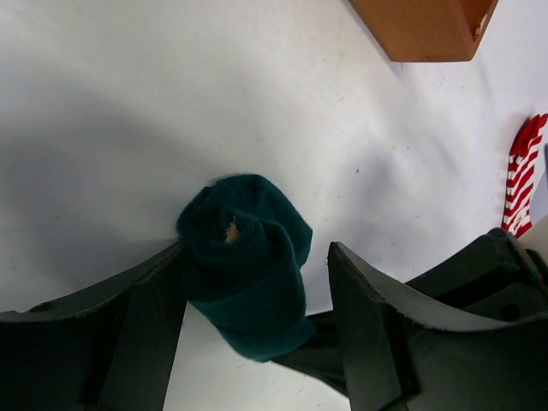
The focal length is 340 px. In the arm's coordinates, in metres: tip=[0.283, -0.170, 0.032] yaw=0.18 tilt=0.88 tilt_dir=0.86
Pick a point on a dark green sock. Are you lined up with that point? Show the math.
Dark green sock: at (249, 266)
Where the gripper would land if lowered straight down: (259, 247)
Error right in the picture ≈ -0.013 m
Error up in the picture ≈ -0.001 m
Picture right, in the arm's axes = (cos(yaw), sin(yaw)) = (cos(0.18), sin(0.18)) = (0.984, 0.179)
Picture up, in the arm's axes = (-sin(yaw), cos(yaw)) = (-0.179, 0.984)
Move = error right × picture right + error up × picture up = -0.013 × (0.984, 0.179) + (-0.001) × (-0.179, 0.984) = (-0.013, -0.003) m
New position = tip + move = (0.283, -0.170) + (-0.013, -0.003) = (0.270, -0.173) m
Distance to move = √((-0.013)² + (-0.003)²) = 0.013 m
Lined up (within 0.02 m)? 0.013 < 0.02, so yes
